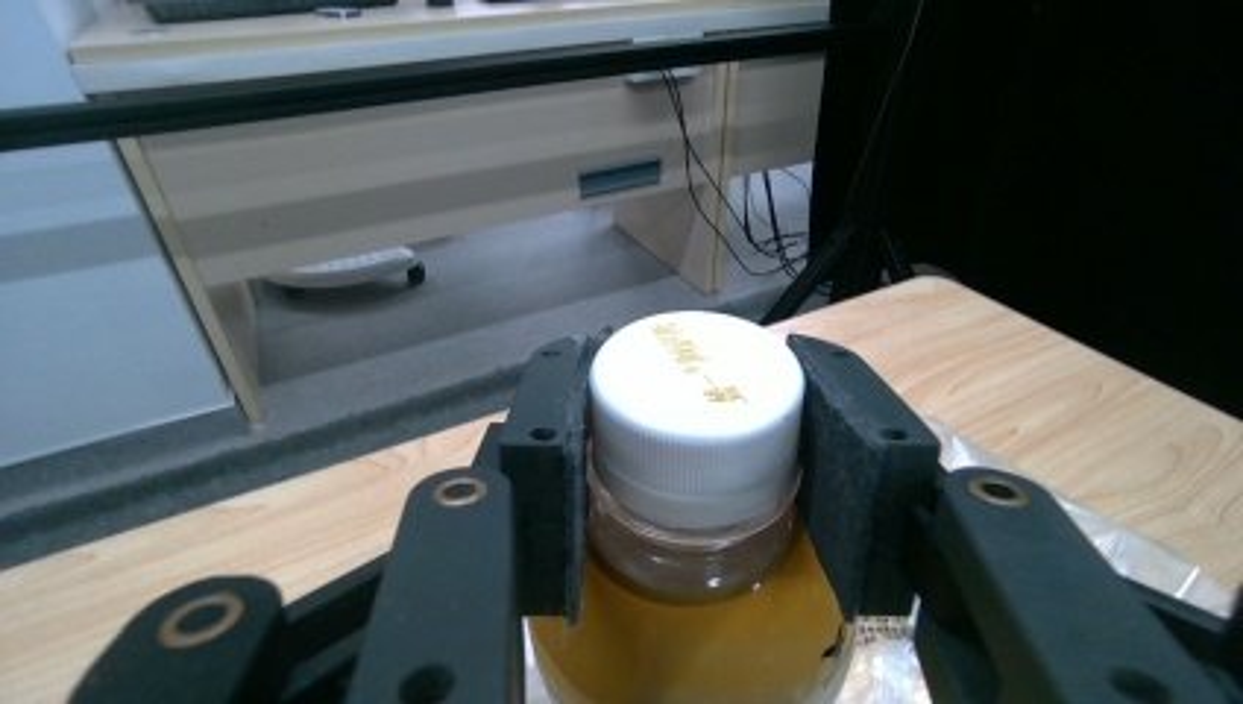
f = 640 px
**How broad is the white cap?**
~3 cm.

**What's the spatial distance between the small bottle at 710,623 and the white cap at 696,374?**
~3 cm.

